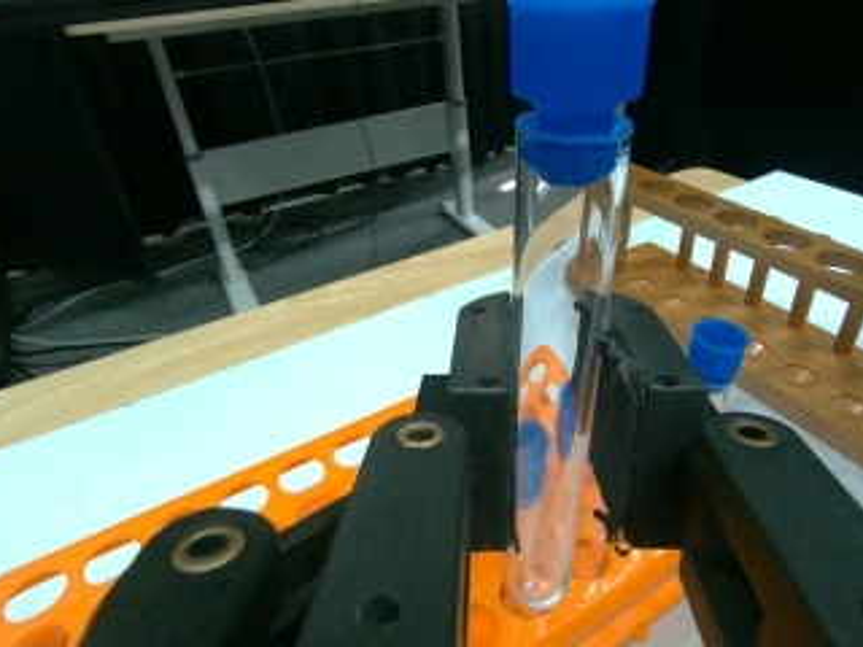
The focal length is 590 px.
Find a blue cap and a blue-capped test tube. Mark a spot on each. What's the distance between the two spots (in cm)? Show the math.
Blue cap: at (721, 341), depth ≈ 17.1 cm
Blue-capped test tube: at (578, 36), depth ≈ 5.4 cm
Difference across the image ≈ 6.6 cm
Depth difference = 17.1 − 5.4 = 11.7 cm
Distance = √(difference across the image² + depth difference²) = √(6.6² + 11.7²) = 13.4 cm
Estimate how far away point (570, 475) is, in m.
0.09
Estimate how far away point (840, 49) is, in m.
1.03
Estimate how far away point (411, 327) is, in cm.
39.4
